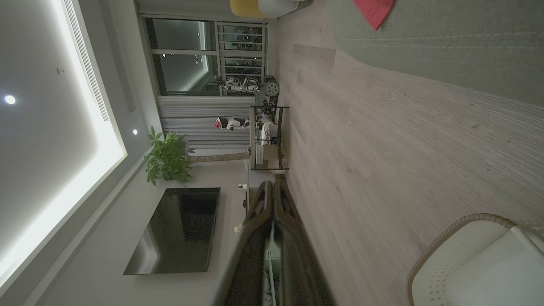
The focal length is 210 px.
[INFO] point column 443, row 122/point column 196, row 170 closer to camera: Point column 443, row 122.
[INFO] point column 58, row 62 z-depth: 2.4 m.
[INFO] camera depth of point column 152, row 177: 3.0 m.
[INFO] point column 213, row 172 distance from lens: 3.2 m.
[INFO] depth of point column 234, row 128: 3.6 m.
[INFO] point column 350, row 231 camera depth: 1.1 m.
